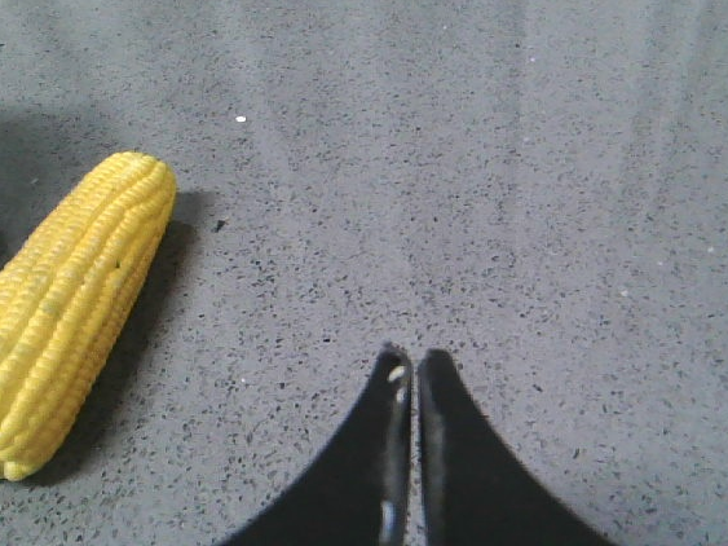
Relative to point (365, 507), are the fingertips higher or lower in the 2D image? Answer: higher
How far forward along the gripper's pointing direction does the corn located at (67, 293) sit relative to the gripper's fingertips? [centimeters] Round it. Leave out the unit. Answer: 12
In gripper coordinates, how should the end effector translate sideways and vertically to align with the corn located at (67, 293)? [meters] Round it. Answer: left by 0.13 and down by 0.04
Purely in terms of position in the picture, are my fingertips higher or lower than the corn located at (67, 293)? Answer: lower
